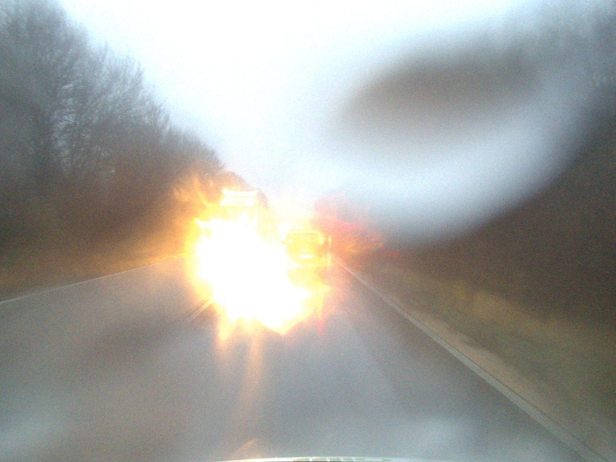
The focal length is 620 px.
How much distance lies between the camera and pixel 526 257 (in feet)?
63.4

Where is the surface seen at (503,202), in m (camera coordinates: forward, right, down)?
(22.68, 7.14, -1.00)

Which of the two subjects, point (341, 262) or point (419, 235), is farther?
point (419, 235)

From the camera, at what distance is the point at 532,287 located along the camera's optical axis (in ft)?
69.1

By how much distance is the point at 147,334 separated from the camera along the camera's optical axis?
8.89 meters

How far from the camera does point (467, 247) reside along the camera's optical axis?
2657cm

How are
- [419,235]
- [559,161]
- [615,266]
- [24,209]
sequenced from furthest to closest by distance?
[419,235] → [24,209] → [559,161] → [615,266]

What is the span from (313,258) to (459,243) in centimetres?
782

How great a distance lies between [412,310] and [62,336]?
6.43 metres

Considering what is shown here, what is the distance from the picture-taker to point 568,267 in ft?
55.2

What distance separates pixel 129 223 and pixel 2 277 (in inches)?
750

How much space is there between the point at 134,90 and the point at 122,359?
31045mm

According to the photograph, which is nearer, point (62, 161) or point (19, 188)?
point (19, 188)

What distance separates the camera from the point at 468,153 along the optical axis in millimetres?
33329

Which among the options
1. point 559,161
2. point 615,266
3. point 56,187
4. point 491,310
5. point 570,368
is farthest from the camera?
point 56,187

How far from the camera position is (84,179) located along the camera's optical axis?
29858mm

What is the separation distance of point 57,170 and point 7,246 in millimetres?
6411

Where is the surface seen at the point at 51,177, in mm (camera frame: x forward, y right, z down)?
(25526, -10543, -2080)

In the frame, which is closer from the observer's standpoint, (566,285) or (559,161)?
(566,285)

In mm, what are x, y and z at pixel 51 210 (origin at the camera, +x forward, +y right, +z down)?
(24022, -9919, -776)

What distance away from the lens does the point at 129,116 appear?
118ft

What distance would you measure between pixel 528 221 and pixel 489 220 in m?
3.40

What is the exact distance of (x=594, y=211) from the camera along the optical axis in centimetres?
1472
